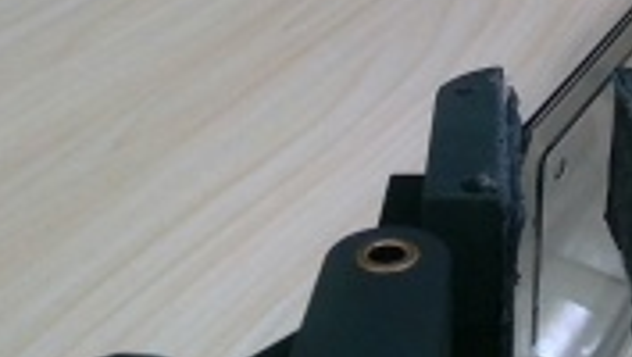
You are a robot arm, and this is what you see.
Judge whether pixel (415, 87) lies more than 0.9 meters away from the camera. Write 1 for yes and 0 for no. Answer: 0
